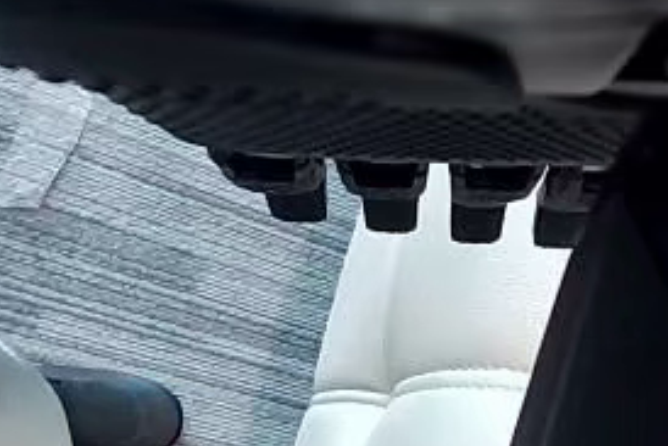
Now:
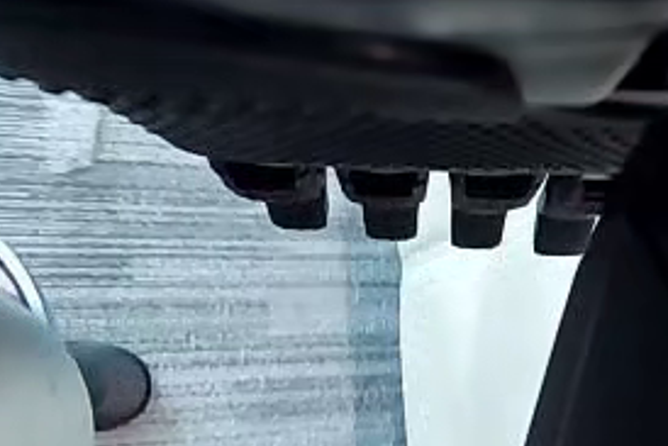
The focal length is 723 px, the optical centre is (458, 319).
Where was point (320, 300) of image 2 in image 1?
[217, 410]
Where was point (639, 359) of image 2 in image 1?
on the gripper
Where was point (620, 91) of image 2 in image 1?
on the gripper
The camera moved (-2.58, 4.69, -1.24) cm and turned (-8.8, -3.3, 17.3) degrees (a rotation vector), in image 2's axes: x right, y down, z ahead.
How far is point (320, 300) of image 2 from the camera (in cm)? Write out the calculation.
Match in image 1: (217, 410)
Lens distortion: small
Corrected for the turn = (217, 410) rotated by (8.8, 3.3, -17.3) degrees = (285, 359)
Parallax in y = 359 - 300 = 59 px
Pixels from centre = 359 - 319 = 40 px
Depth = (focal length × move down - pixels from centre × move ahead) / parallax = (723 × 4.69 - 40 × (-1.24)) / 59 = (3390.87 - (-49.6)) / 59 = 3440.47 / 59 = 58.3 cm
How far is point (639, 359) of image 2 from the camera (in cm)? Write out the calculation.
Match in image 1: it moves with the camera, so can't triangulate
Depth by eye ≈ 5.6 cm
